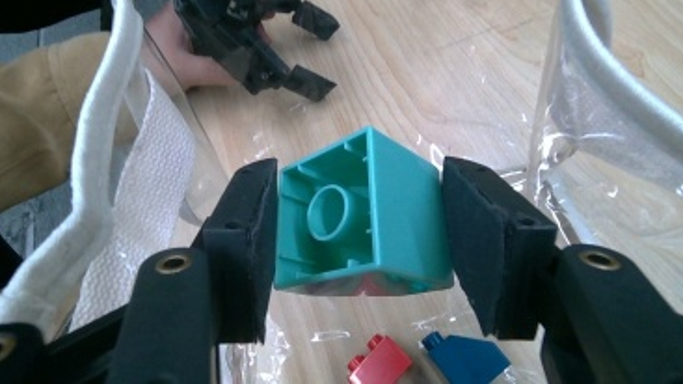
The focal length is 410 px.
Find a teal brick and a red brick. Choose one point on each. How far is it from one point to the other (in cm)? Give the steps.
Teal brick: at (360, 211), depth ≈ 10.7 cm
Red brick: at (378, 358), depth ≈ 22.6 cm
Offset across the image ≈ 10.0 cm
Depth offset = 22.6 - 10.7 = 11.9 cm
Total distance = sqrt(offset across the image^2 + depth offset^2) = sqrt(10.0^2 + 11.9^2) = 15.5 cm
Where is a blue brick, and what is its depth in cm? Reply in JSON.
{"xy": [466, 358], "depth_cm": 21.1}
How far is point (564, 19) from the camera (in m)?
0.107
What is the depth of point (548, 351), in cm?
6.9
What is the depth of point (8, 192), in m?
0.323
